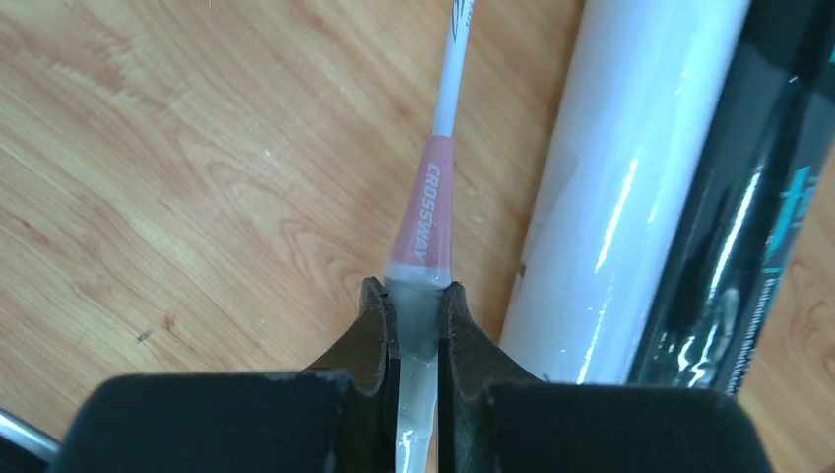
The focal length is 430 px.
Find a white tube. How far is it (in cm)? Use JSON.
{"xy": [653, 49], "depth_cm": 16.6}
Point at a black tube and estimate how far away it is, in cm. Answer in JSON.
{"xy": [766, 145], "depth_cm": 18.4}
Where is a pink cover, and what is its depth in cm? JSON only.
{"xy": [421, 248], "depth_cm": 13.5}
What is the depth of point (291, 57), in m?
0.200
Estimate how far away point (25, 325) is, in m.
0.207
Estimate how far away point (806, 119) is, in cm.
18.0
